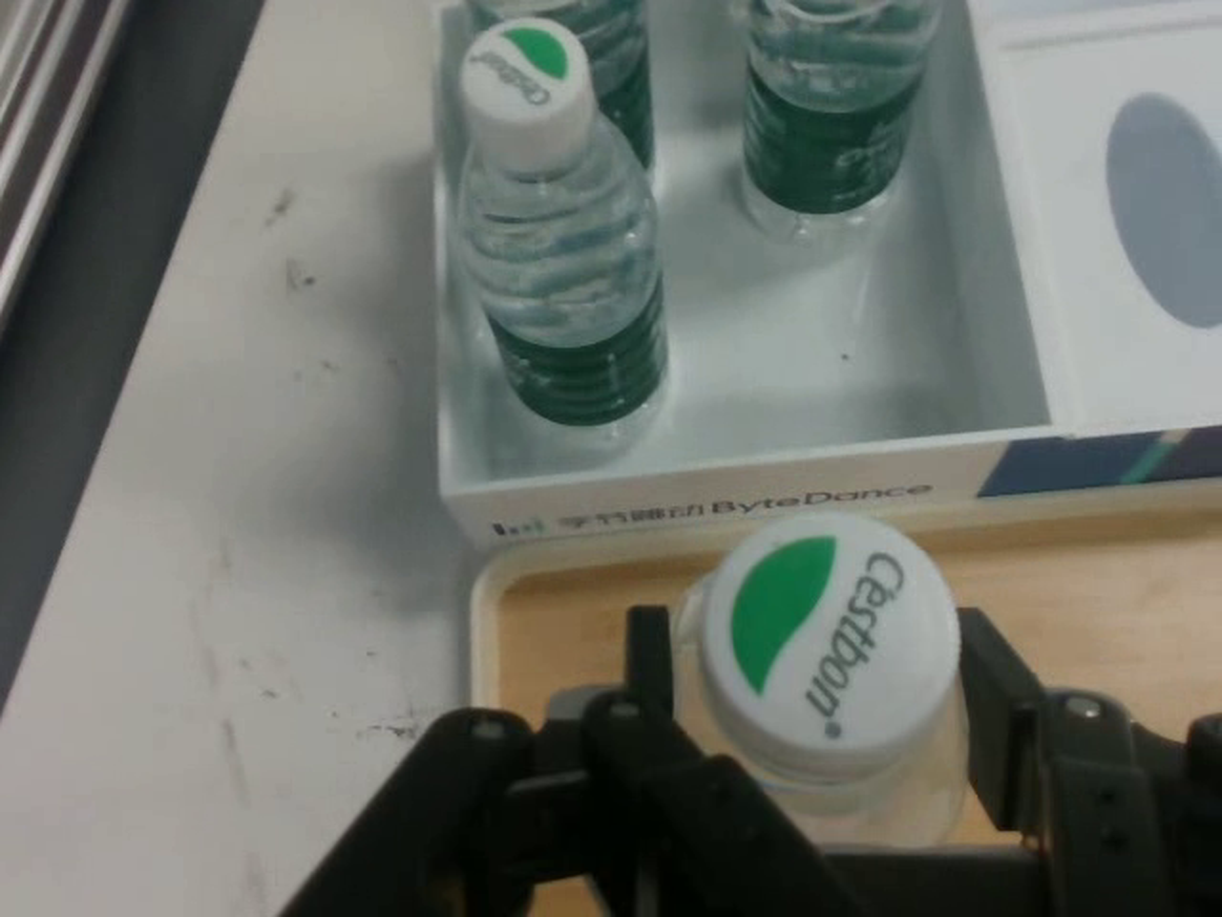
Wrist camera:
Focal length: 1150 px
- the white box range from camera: 40 cm
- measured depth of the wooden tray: 40 cm
